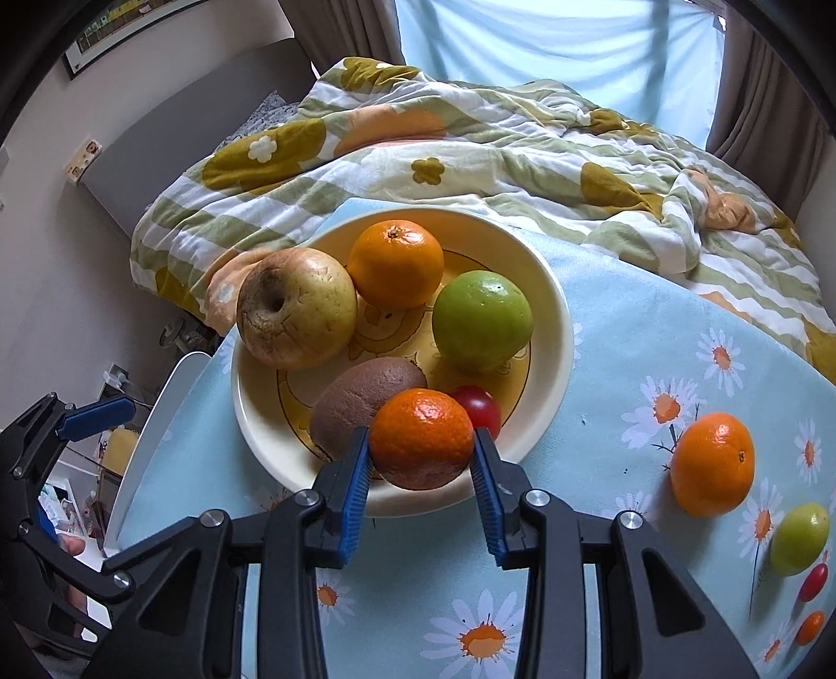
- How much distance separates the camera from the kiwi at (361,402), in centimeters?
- From the viewpoint of this photo, the kiwi at (361,402) is 14.2 centimeters away.
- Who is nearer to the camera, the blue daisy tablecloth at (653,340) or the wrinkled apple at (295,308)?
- Looking at the blue daisy tablecloth at (653,340) and the wrinkled apple at (295,308), what sits nearer the lens is the wrinkled apple.
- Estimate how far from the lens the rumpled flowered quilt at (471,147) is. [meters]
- Along the camera's viewing axis, the rumpled flowered quilt at (471,147) is 0.531 meters out.
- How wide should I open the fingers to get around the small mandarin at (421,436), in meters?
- The span of the small mandarin at (421,436) from edge to edge is 0.036 meters.
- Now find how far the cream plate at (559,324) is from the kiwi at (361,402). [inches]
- A straight line from the kiwi at (361,402) to the cream plate at (559,324) would be 4.2 inches long.
